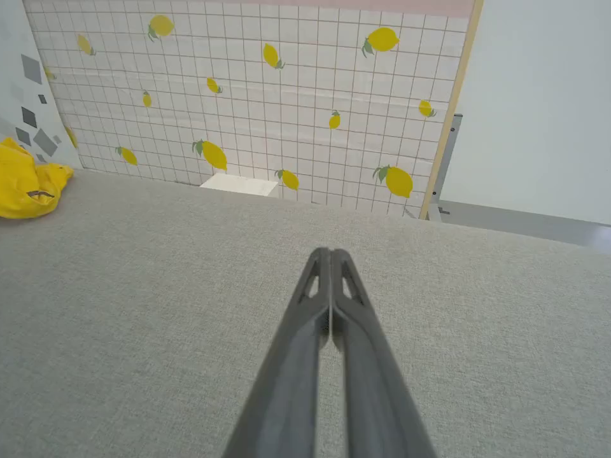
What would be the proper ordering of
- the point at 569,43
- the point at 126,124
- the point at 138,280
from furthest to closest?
1. the point at 126,124
2. the point at 569,43
3. the point at 138,280

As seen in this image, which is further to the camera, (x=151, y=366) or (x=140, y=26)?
(x=140, y=26)

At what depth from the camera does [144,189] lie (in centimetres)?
47.6

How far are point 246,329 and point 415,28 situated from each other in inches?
29.40

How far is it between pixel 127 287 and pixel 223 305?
96mm

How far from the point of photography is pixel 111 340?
0.820ft

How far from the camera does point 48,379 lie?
22.4cm

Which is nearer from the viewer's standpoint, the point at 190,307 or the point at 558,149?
the point at 190,307

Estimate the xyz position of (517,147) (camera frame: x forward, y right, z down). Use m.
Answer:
(0.881, 0.622, -0.240)

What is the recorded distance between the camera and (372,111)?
0.81m

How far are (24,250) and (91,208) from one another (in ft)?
0.32

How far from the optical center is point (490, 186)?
0.96 meters

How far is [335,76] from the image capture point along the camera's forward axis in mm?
786

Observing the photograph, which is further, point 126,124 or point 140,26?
point 126,124

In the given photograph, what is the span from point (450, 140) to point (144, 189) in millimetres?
839

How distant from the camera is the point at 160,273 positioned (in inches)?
12.30

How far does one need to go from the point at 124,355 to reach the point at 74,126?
1170 millimetres

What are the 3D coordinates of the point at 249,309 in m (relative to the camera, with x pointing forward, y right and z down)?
(0.277, -0.049, 0.071)

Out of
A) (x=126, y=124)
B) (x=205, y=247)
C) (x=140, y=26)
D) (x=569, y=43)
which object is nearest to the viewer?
(x=205, y=247)

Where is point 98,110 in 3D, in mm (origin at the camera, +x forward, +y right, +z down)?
(1029, -676, -388)

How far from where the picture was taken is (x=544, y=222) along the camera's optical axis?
0.98 metres

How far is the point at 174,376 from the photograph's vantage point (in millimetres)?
227

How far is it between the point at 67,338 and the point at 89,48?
1015 millimetres
